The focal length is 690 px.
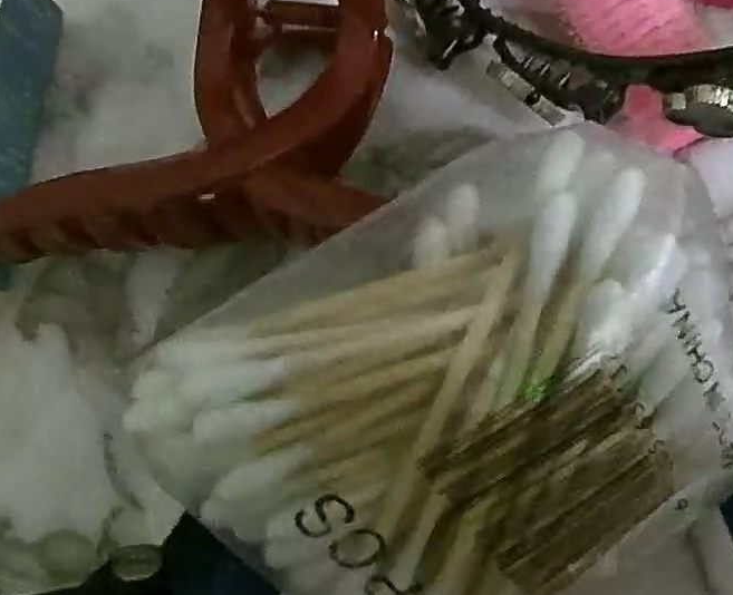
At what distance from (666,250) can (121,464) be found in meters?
0.110

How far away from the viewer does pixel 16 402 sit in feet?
0.451

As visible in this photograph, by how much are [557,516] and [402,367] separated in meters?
0.028

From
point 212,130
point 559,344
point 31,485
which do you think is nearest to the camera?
point 559,344

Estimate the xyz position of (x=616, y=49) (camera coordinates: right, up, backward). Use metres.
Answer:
(0.045, 0.046, -0.114)

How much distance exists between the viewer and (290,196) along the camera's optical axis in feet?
0.350

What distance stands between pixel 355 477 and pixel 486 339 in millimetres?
22

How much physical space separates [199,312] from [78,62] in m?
0.072

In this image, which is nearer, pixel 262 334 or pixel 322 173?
pixel 262 334

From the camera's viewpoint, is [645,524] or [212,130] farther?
[212,130]

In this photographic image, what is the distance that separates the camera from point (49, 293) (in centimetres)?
14.0

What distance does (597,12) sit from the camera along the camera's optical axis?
116mm

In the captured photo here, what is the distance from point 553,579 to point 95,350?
0.100 m

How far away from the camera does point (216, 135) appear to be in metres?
0.113

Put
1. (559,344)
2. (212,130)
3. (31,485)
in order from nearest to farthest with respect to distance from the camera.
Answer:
(559,344) → (212,130) → (31,485)

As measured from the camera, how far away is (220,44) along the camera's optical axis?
0.374 ft

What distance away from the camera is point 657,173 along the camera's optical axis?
0.077 meters

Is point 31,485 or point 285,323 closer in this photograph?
point 285,323

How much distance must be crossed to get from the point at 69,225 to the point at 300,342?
0.208ft

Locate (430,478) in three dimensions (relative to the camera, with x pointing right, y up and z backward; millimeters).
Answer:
(7, -21, -77)

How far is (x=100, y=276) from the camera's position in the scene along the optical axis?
0.139 meters

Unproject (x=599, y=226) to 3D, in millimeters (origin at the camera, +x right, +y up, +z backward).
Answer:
(26, 8, -75)

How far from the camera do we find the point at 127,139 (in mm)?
144
